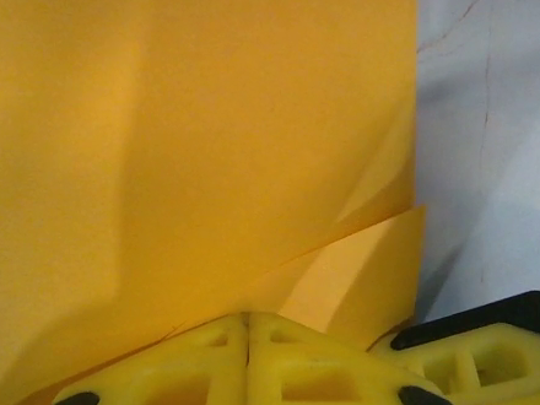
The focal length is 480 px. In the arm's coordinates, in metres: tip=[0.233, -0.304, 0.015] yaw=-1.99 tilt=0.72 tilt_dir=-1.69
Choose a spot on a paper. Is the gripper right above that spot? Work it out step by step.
Paper: at (131, 79)
Spot straight below the gripper: (248, 338)
Gap right in the picture ≈ -0.021 m
Gap up in the picture ≈ 0.051 m
Picture right, in the arm's axes = (cos(yaw), sin(yaw)) = (cos(-1.99), sin(-1.99)) = (-0.407, -0.913)
Picture up, in the arm's axes = (-sin(yaw), cos(yaw)) = (0.913, -0.407)
Move = gap right × picture right + gap up × picture up = -0.021 × (-0.407, -0.913) + 0.051 × (0.913, -0.407) = (0.055, -0.002) m
Target = tip + move = (0.233, -0.304) + (0.055, -0.002) = (0.288, -0.306) m
Distance to move = √(0.055² + (-0.002)²) = 0.055 m
Lined up (within 0.02 m)? 0.055 ≥ 0.02, so no
